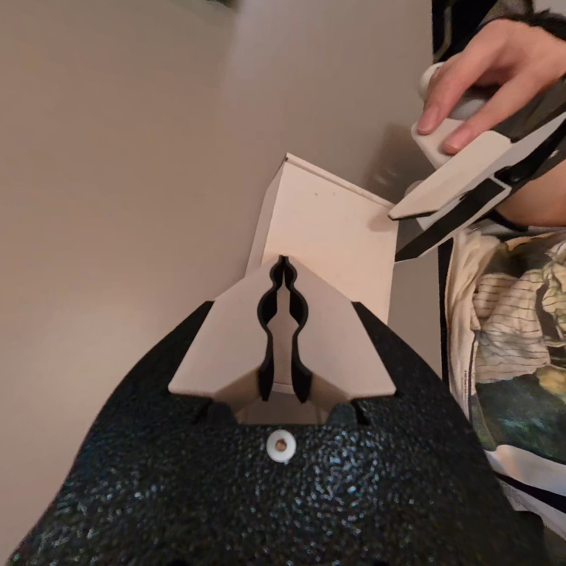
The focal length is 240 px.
Prompt: Check which of pixel (235,174) and pixel (23,352) is farther from the camera.
Response: Pixel (235,174) is further away.

Prompt: Answer this for the image: pixel (235,522) closer to the camera than pixel (343,369)? (Y/N)
Response: Y

Prompt: Can you tell how far pixel (437,435) is from the camera? I need it in inches.
Response: Roughly 2.2 inches from the viewpoint.

Prompt: Estimate depth: pixel (60,472). I need it in inches.
Response: 5.5 inches, roughly.

